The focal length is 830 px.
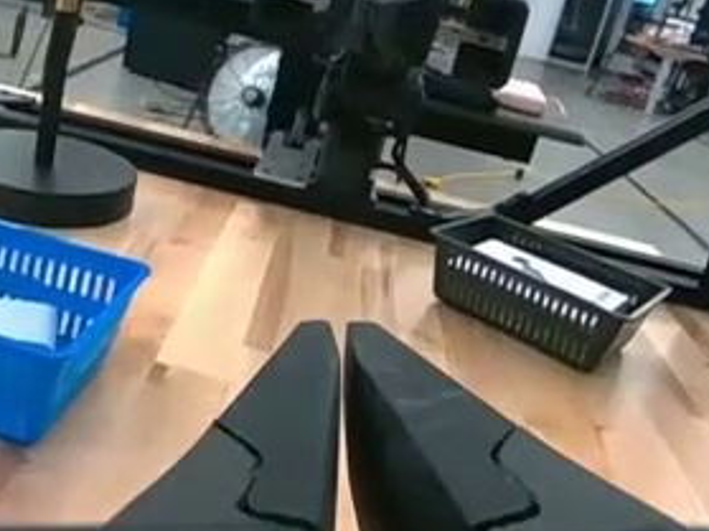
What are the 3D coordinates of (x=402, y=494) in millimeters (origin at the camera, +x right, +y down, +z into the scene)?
(4, 21, 78)

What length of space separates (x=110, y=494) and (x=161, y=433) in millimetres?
51

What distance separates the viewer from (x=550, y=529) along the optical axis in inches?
2.34

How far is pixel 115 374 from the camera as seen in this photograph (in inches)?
17.64

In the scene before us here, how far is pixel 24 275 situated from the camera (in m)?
0.46

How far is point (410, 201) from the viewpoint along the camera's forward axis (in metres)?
0.79

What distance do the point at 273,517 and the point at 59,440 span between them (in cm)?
36.2

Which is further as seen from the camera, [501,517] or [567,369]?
[567,369]

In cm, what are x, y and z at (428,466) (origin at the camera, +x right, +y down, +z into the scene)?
(0.6, 1.6, 7.0)

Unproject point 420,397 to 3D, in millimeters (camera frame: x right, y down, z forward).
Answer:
(6, 13, 83)

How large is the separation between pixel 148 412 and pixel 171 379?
0.118 ft

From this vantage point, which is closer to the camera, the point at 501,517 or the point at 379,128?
the point at 501,517

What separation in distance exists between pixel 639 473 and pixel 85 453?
0.32 metres

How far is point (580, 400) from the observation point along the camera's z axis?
0.56 metres

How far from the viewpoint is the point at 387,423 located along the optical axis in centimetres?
8.2

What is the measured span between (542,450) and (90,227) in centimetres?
58.6

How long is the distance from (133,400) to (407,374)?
37.2 cm

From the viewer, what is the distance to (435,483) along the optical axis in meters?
0.07

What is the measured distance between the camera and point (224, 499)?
0.06 meters

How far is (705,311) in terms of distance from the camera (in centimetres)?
80.6
